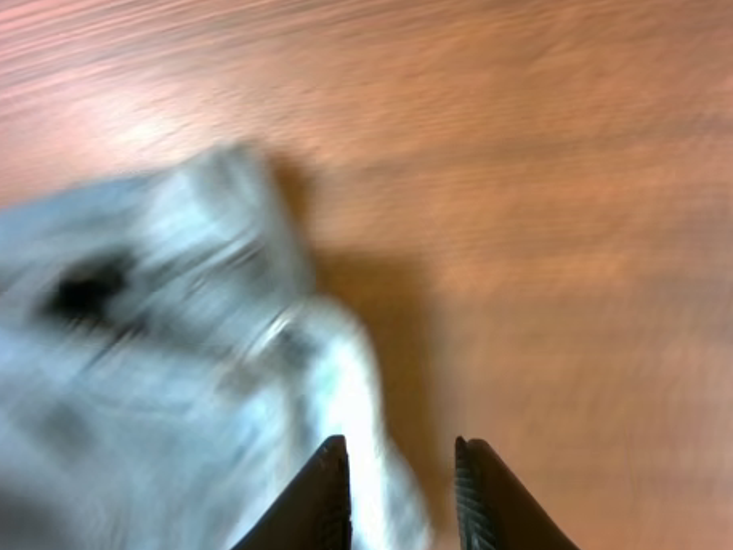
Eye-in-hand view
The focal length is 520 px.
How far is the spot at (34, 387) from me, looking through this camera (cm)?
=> ~26.6 cm.
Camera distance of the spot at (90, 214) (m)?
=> ~0.235 m.
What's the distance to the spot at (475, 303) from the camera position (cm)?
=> ~19.9 cm.
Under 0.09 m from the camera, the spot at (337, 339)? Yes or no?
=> No.
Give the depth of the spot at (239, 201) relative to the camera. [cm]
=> ~21.2 cm.
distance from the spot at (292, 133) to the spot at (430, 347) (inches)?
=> ~3.9 in.
